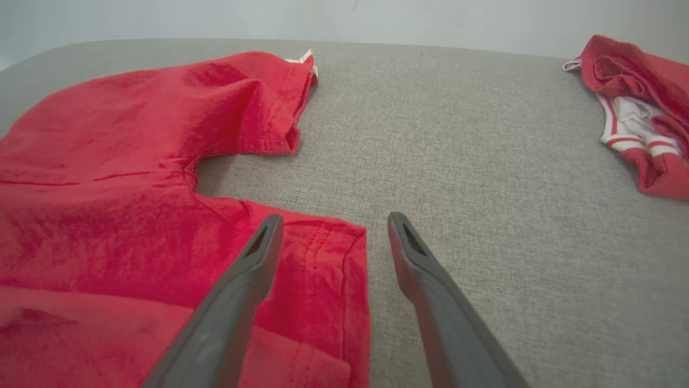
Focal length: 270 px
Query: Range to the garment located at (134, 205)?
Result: approximately 12.0 centimetres
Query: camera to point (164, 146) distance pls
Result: approximately 14.4 centimetres
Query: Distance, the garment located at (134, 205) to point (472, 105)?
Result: approximately 23.4 centimetres
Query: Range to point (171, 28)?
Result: approximately 54.8 centimetres
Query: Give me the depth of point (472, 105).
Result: approximately 20.8 centimetres
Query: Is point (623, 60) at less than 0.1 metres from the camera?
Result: no
